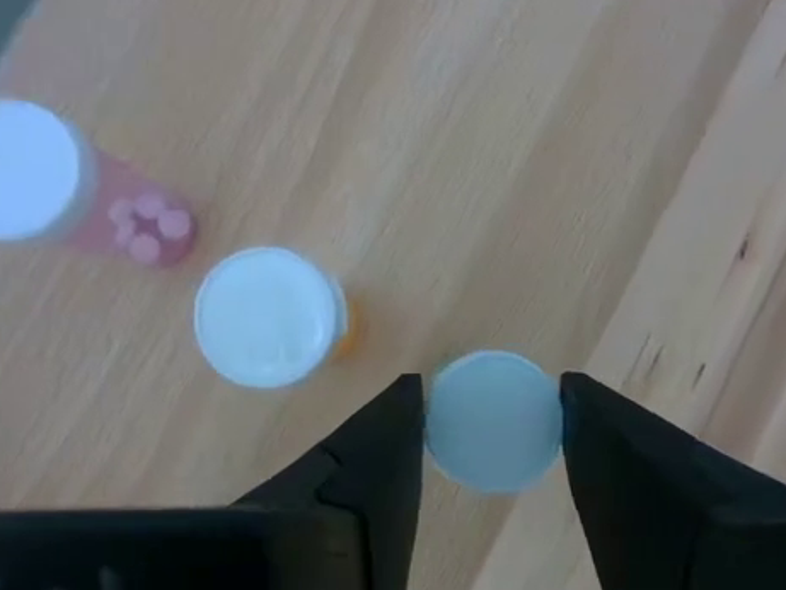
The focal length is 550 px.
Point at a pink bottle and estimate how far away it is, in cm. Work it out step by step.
Location: (28, 185)
Endpoints: (55, 240), (73, 127)
Size in pixels = √((73 - 55)² + (240 - 127)²) = 114 px
Physical size ≈ 2.1 cm
Distance = focal length × physical size / size in pixels = 550 × 2.1 / 114 = 10.1 cm
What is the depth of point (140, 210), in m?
0.149
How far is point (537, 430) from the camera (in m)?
0.100
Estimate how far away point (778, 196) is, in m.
0.321
